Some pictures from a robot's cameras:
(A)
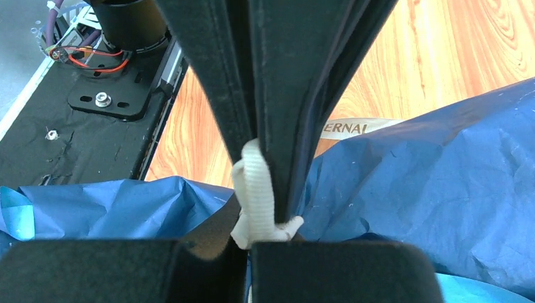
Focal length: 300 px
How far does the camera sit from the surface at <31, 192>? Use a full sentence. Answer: Measured from the camera, the surface at <31, 192> is 194mm away.
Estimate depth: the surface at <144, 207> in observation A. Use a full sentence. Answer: The z-distance from the camera to the surface at <144, 207> in observation A is 186mm.
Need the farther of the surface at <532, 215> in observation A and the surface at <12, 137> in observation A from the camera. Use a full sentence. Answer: Seen from the camera, of the surface at <532, 215> in observation A and the surface at <12, 137> in observation A the further one is the surface at <12, 137> in observation A.
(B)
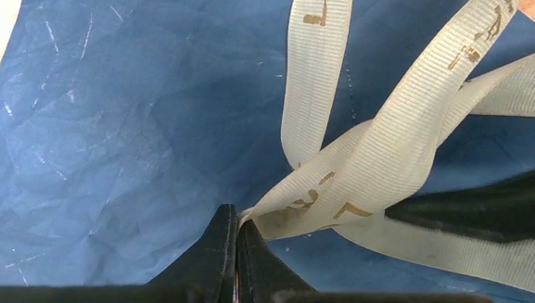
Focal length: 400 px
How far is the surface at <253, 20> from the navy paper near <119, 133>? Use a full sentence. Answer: Measured in 3D, the distance from the surface at <253, 20> to the navy paper near <119, 133> is 60mm.
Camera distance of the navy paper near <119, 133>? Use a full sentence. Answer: From the viewpoint of this photo, the navy paper near <119, 133> is 137mm away.
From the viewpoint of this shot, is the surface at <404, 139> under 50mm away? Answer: No
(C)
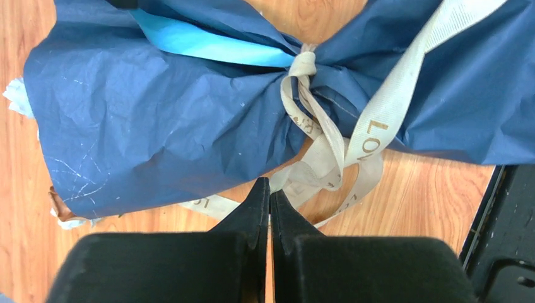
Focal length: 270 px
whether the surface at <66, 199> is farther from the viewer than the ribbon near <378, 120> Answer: Yes
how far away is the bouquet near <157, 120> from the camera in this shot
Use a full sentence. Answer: The bouquet near <157, 120> has a depth from the camera of 180mm.
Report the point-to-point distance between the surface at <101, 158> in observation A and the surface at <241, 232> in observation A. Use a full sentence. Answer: The surface at <101, 158> in observation A and the surface at <241, 232> in observation A sit about 222mm from each other.
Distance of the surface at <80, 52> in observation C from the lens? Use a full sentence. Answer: Looking through the camera, the surface at <80, 52> in observation C is about 179mm away.
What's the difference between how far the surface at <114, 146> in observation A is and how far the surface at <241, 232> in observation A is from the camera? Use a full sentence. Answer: Compared with the surface at <241, 232> in observation A, the surface at <114, 146> in observation A is farther from the lens by 183mm.
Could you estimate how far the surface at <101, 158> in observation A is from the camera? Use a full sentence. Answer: From where the picture was taken, the surface at <101, 158> in observation A is about 255mm away.
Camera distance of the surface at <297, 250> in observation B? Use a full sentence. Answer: From where the picture was taken, the surface at <297, 250> in observation B is about 166mm away.
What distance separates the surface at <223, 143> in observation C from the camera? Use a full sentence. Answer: The z-distance from the camera to the surface at <223, 143> in observation C is 184mm.
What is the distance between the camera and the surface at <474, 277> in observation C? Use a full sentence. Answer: In camera coordinates, the surface at <474, 277> in observation C has a depth of 214mm.
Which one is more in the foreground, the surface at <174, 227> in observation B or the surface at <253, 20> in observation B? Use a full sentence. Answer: Looking at the surface at <174, 227> in observation B and the surface at <253, 20> in observation B, the camera sits closer to the surface at <253, 20> in observation B.
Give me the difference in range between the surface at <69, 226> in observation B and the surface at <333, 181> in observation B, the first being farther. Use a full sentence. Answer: The offset in depth of the surface at <69, 226> in observation B relative to the surface at <333, 181> in observation B is 30mm.
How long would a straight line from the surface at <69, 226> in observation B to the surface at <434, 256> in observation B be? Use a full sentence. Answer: The surface at <69, 226> in observation B and the surface at <434, 256> in observation B sit about 141mm from each other.
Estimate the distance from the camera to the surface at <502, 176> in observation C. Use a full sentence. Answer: The surface at <502, 176> in observation C appears at a camera distance of 198mm.
